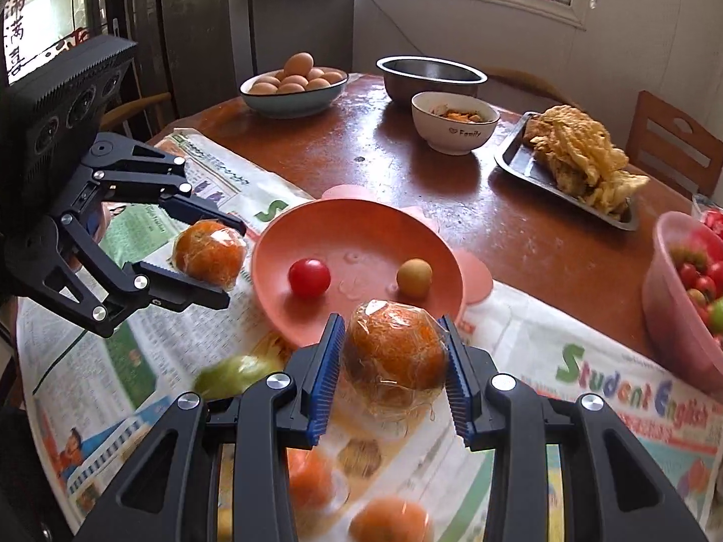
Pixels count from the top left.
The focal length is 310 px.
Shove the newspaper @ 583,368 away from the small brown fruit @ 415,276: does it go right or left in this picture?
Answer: Right
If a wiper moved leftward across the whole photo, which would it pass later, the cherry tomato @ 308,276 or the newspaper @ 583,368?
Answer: The cherry tomato
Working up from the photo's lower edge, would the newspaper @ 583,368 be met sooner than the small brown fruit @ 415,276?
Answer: Yes
